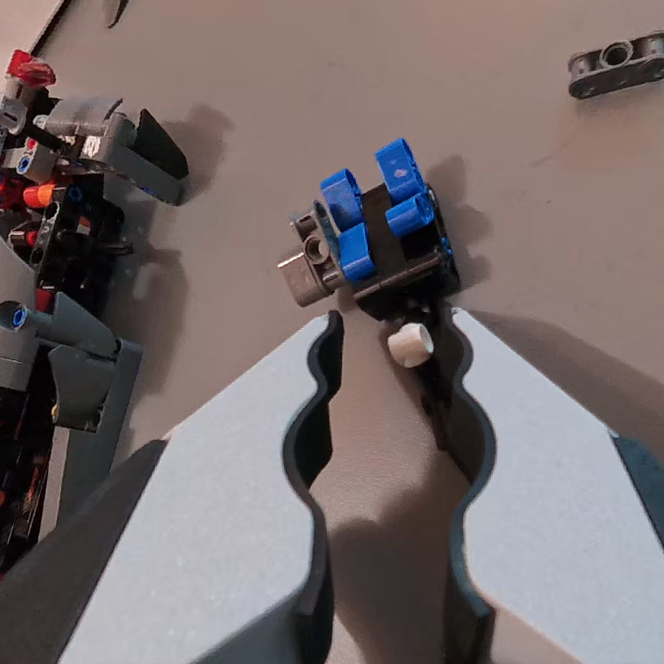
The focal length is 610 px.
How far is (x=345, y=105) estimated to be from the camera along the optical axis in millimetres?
197

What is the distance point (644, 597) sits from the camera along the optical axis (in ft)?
0.21

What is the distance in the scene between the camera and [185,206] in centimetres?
22.4

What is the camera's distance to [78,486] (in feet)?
0.64

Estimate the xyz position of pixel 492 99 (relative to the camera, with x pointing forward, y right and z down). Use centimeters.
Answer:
(16.8, 4.5, -6.3)

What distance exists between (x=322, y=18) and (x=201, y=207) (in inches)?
2.96

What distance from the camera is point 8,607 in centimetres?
7.1

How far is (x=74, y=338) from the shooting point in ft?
0.63

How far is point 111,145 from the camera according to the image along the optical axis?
7.96 inches

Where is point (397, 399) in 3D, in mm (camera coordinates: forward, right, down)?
(156, 18, 18)

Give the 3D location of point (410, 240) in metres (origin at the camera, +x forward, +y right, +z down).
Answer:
(0.150, 0.020, -0.022)

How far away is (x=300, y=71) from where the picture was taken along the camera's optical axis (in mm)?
213

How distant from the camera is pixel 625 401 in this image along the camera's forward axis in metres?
0.12
